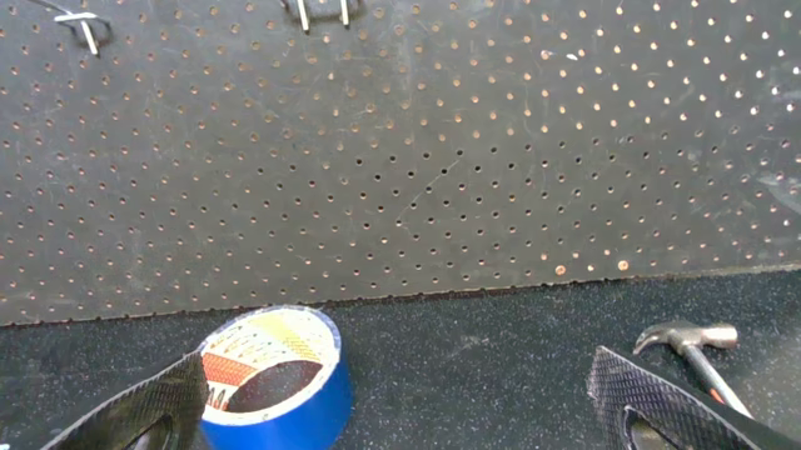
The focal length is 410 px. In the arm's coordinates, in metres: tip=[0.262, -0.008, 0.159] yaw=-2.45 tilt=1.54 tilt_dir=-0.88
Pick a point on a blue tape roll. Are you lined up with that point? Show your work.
Blue tape roll: at (302, 425)
Going straight down, the gripper lands: below the image
Error right in the image ≈ -0.064 m
Error up in the image ≈ 0.064 m
Image right, in the arm's axes = (cos(yaw), sin(yaw)) = (cos(-2.45), sin(-2.45)) = (-0.770, -0.638)
Image up, in the arm's axes = (-sin(yaw), cos(yaw)) = (0.638, -0.770)
Move = error right × image right + error up × image up = -0.064 × (-0.770, -0.638) + 0.064 × (0.638, -0.770) = (0.090, -0.008) m
Goal = tip + move = (0.262, -0.008) + (0.090, -0.008) = (0.352, -0.016) m
Length of the move = √(0.090² + (-0.008)²) = 0.090 m
Lined up (within 0.02 m)? 0.090 ≥ 0.02, so no
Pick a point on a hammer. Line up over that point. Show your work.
Hammer: at (680, 333)
Going straight down, the gripper lands: below the image
Error right in the image ≈ 0.175 m
Error up in the image ≈ 0.132 m
Image right, in the arm's axes = (cos(yaw), sin(yaw)) = (cos(-2.45), sin(-2.45)) = (-0.770, -0.638)
Image up, in the arm's axes = (-sin(yaw), cos(yaw)) = (0.638, -0.770)
Move = error right × image right + error up × image up = 0.175 × (-0.770, -0.638) + 0.132 × (0.638, -0.770) = (-0.051, -0.213) m
Goal = tip + move = (0.262, -0.008) + (-0.051, -0.213) = (0.211, -0.221) m
Length of the move = √((-0.051)² + (-0.213)²) = 0.219 m
Lined up already (within 0.02 m)? 0.219 ≥ 0.02, so no
